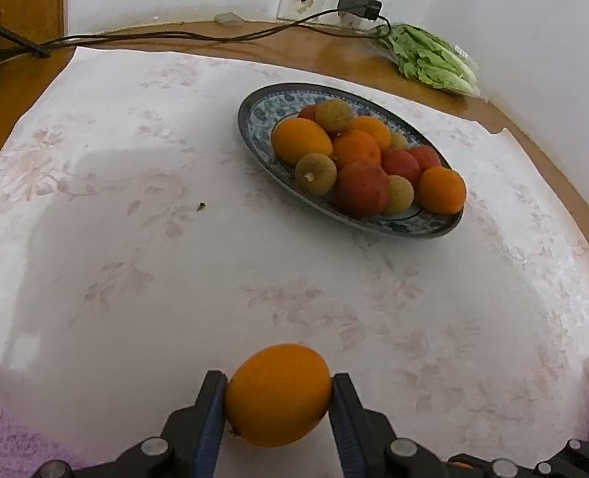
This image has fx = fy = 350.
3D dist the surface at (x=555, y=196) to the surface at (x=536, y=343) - 29.7cm
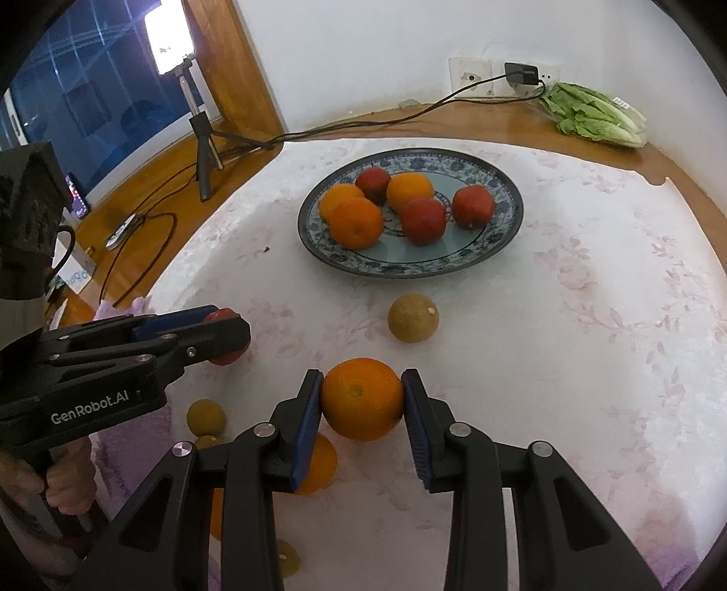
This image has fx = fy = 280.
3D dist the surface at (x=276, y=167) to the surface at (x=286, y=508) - 38.5cm
